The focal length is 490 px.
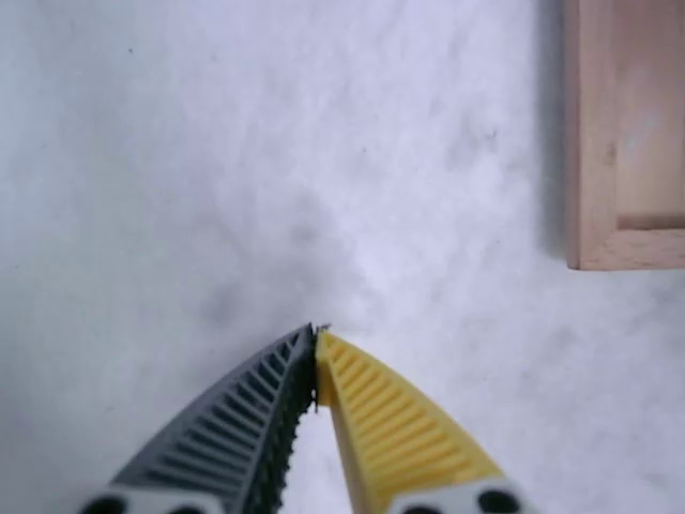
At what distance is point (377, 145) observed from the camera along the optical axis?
0.415 feet

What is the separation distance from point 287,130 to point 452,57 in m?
0.045

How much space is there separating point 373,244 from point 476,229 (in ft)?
0.089

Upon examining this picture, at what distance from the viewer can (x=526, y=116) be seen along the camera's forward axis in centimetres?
12.2

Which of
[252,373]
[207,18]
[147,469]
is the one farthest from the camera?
[207,18]

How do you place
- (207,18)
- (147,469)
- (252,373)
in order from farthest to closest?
(207,18) → (252,373) → (147,469)

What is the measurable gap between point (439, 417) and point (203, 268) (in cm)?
7.4

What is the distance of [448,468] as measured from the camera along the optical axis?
3.26 inches

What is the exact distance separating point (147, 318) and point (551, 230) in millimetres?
112

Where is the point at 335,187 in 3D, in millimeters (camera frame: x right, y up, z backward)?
(1, 17, -129)

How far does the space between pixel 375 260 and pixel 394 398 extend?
0.041 m

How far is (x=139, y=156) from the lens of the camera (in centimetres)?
13.2

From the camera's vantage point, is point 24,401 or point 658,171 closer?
point 658,171

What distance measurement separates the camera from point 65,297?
13.8cm

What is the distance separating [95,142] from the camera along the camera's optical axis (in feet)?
0.434

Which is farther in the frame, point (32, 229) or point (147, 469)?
point (32, 229)

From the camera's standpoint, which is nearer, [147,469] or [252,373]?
[147,469]

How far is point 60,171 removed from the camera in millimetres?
134

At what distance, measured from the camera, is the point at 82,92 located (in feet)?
0.430

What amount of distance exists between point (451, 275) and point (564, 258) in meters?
0.029

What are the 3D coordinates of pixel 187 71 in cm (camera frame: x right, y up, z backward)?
(-3.8, 4.7, -12.9)

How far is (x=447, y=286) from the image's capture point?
129 mm

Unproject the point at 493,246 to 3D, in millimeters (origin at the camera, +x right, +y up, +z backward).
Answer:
(42, 1, -127)
